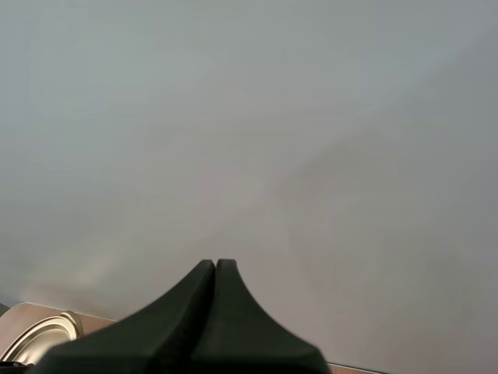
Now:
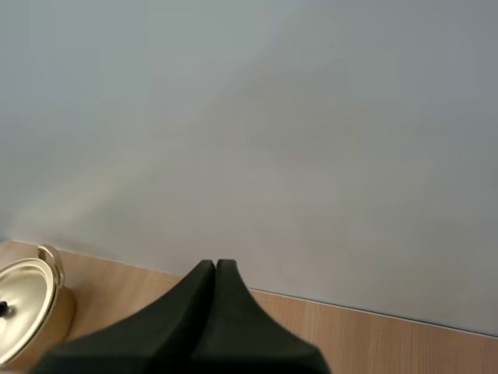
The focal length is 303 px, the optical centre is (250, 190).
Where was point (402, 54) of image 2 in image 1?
[385, 165]
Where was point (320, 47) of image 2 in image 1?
[321, 158]
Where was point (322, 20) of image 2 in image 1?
[322, 141]
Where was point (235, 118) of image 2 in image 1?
[252, 206]
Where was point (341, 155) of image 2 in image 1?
[343, 236]
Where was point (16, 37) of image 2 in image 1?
[71, 142]
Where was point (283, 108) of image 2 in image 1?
[293, 200]
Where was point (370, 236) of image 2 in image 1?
[373, 302]
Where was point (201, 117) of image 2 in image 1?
[223, 204]
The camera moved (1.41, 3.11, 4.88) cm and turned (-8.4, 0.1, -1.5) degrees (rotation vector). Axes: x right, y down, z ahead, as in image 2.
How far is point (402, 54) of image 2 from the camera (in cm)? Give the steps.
In image 1: (385, 165)
Lens distortion: small
Corrected for the turn = (385, 165) rotated by (8.4, -0.1, 1.5) degrees = (389, 123)
Shift in y = 123 - 54 = 69 px
Pixels from centre = 123 - 190 = -67 px
Depth = (focal length * move down - pixels from centre * move ahead) / shift = (303 * 3.11 - (-67) * 4.88) / 69 = (942.33 - (-326.96)) / 69 = 1269.29 / 69 = 18.4 cm
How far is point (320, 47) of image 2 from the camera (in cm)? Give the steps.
In image 1: (321, 158)
Lens distortion: small
Corrected for the turn = (321, 158) rotated by (8.4, -0.1, 1.5) degrees = (324, 114)
Shift in y = 114 - 47 = 67 px
Pixels from centre = 114 - 190 = -76 px
Depth = (focal length * move down - pixels from centre * move ahead) / shift = (303 * 3.11 - (-76) * 4.88) / 67 = (942.33 - (-370.88)) / 67 = 1313.21 / 67 = 19.6 cm
